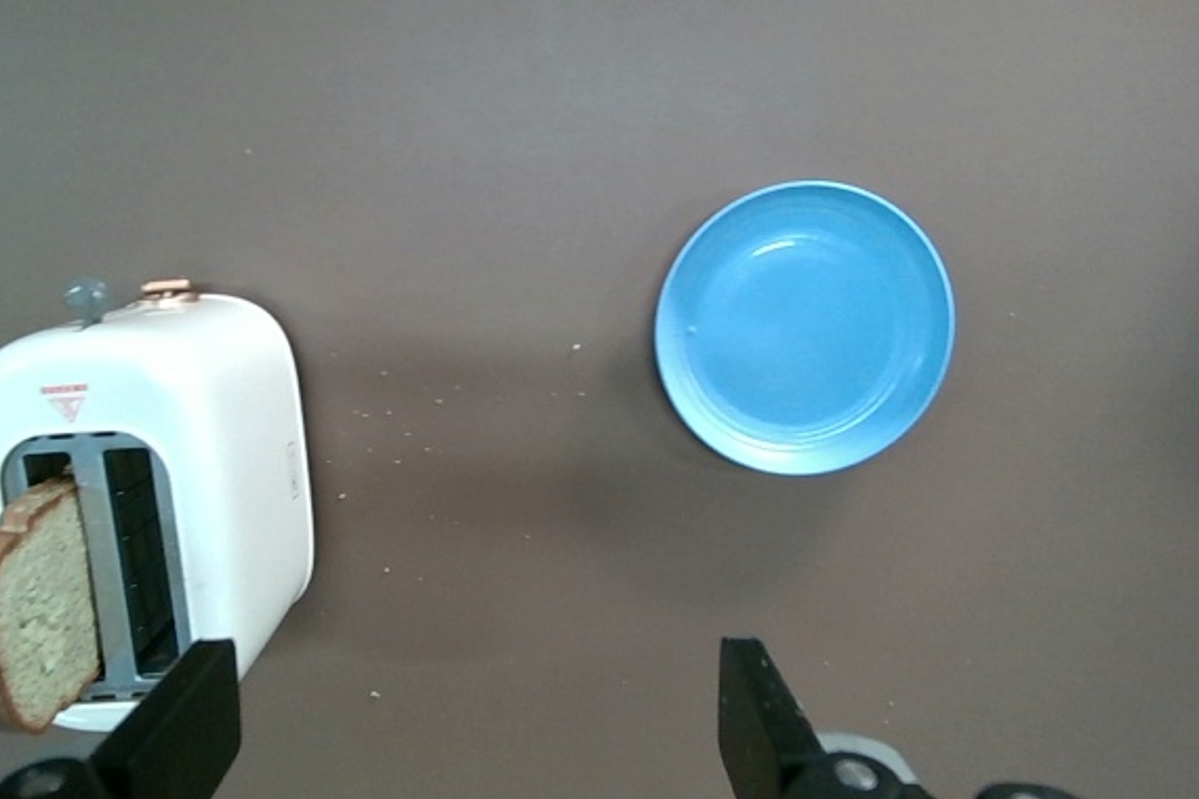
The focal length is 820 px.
Operator: Pulling the toaster to centre it in the picture: is the trailing edge its right or left side?
Robot: Left
Operator: Suppose a sheet of paper hides the photo's right half. Would most of the blue plate @ [804, 326] be hidden?
Robot: Yes
